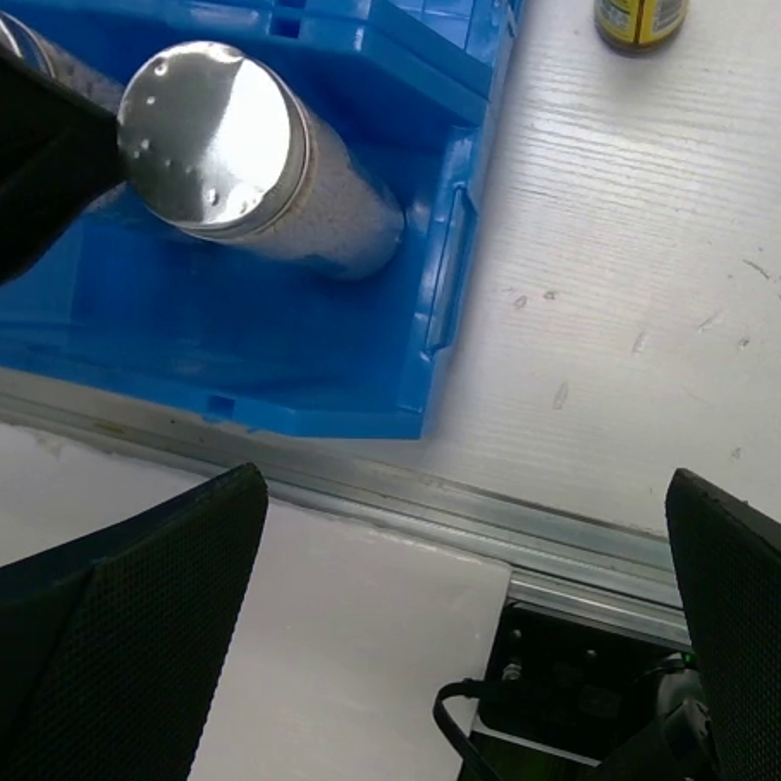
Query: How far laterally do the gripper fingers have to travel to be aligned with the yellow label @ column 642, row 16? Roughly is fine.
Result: Just about 71 millimeters right.
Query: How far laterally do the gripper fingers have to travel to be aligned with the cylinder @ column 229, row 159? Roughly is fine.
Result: Just about 75 millimeters left.
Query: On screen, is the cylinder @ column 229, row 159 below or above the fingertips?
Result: The cylinder @ column 229, row 159 appears above the fingertips in the photo.
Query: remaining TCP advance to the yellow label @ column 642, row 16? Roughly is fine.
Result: About 239 millimeters along the axis.
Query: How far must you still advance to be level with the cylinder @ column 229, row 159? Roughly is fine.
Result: 106 millimeters in the pointing direction.
